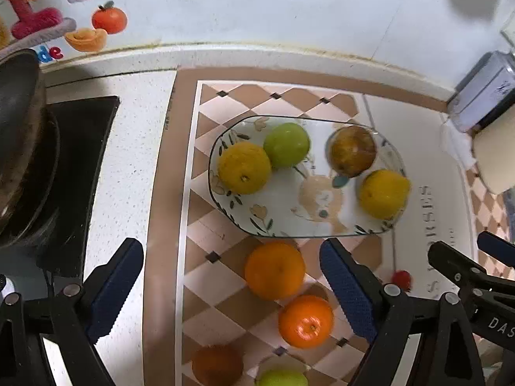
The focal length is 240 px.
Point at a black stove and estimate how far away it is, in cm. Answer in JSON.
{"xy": [45, 260], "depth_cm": 24.8}
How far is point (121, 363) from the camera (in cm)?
20.7
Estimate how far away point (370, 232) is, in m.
0.25
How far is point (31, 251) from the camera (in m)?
0.25
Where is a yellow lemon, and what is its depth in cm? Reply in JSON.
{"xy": [244, 169], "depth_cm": 24.0}
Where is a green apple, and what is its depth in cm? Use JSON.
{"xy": [287, 142], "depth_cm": 26.3}
